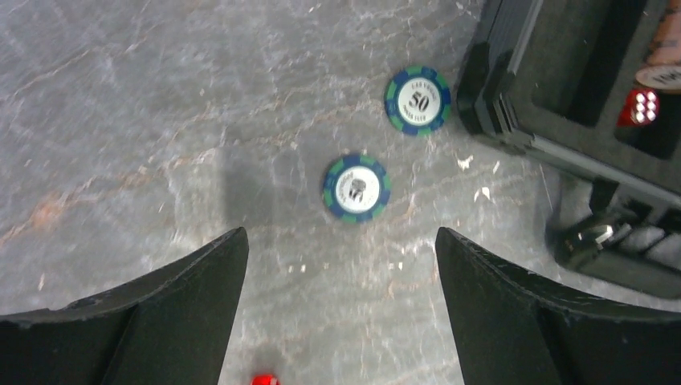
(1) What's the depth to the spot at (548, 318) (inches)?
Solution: about 2.7 inches
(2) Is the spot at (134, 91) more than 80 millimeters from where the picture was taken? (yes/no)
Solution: yes
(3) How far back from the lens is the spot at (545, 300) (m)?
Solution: about 0.074 meters
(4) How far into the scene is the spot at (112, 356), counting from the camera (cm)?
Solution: about 6.3 centimeters
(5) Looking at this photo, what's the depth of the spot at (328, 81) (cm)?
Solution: about 19.2 centimeters
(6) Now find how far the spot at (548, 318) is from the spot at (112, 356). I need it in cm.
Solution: about 8.3 centimeters
